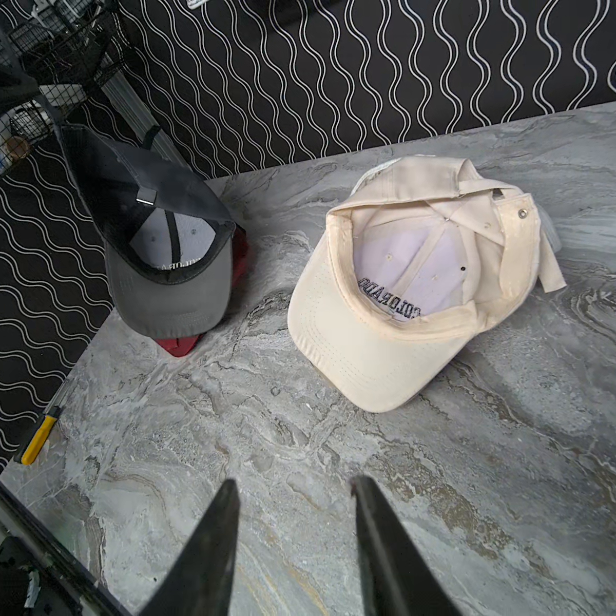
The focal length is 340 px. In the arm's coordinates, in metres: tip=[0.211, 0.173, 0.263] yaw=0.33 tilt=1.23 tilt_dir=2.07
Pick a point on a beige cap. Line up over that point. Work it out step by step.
Beige cap: at (398, 287)
Where the gripper would land: (437, 584)
Offset right in the image: about 0.025 m (measured parallel to the ground, though from here the point appears left of the landing spot)
Offset up in the image: about 0.233 m
Image right, in the arm's axes = (cos(yaw), sin(yaw)) = (cos(0.33), sin(0.33)) = (0.946, 0.324)
Image up, in the arm's axes = (-sin(yaw), cos(yaw)) = (-0.324, 0.946)
Move = offset right * image right + offset up * image up = 0.025 * (0.946, 0.324) + 0.233 * (-0.324, 0.946) = (-0.052, 0.229) m
Goal = tip + move = (0.211, 0.173) + (-0.052, 0.229) = (0.159, 0.402) m
Distance to move = sqrt((-0.052)^2 + 0.229^2) = 0.235 m
Lined up before the move (within 0.02 m)? 0.235 >= 0.02, so no
